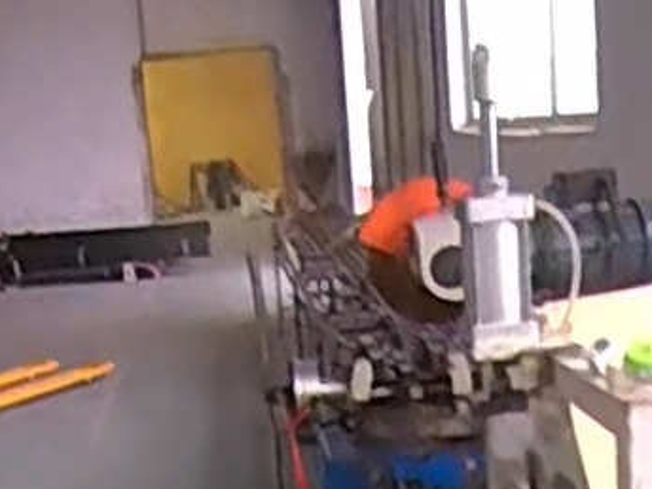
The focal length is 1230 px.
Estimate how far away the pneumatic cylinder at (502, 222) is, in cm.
166.6
